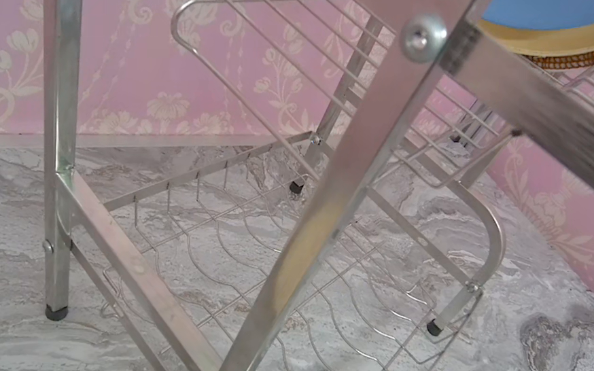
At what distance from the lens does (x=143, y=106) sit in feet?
1.806

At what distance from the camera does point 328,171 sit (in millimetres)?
135

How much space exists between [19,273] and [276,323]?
300mm

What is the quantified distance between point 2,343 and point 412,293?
0.413 meters

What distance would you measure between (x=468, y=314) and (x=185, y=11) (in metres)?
0.449

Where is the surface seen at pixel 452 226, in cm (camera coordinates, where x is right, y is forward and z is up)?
(23.0, 67.5, -5.9)

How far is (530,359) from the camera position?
539 millimetres

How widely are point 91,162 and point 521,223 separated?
2.149 feet

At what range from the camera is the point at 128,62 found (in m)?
0.505

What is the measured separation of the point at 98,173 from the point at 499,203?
0.631 meters

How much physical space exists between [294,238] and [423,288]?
0.443 m

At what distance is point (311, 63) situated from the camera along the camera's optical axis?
2.048 feet

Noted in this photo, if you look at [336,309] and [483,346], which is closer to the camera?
[336,309]

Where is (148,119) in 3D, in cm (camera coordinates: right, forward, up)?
(-18.2, 56.6, 7.3)

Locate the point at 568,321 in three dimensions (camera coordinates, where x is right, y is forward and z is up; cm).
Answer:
(37.5, 62.3, -17.7)

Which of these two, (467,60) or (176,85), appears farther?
(176,85)

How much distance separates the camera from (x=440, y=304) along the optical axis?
1.795 ft

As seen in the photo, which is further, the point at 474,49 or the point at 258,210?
the point at 258,210

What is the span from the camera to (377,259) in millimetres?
558

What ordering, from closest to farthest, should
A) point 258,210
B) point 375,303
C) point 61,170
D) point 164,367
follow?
point 61,170
point 164,367
point 375,303
point 258,210

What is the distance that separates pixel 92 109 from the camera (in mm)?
524

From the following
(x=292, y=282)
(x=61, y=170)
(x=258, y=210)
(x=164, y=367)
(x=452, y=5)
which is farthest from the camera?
(x=258, y=210)

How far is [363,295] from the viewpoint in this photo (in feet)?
1.661
